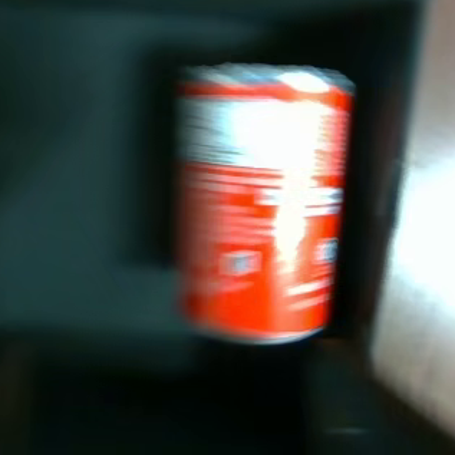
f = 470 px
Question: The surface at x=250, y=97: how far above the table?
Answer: 2.8 in

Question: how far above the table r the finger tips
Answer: 6.1 in

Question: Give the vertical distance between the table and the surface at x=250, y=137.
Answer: 2.7 in

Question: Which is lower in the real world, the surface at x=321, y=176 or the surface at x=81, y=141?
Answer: The surface at x=81, y=141

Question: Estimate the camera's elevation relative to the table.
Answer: 9.6 in

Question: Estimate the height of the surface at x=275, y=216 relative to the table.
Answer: 2.8 in

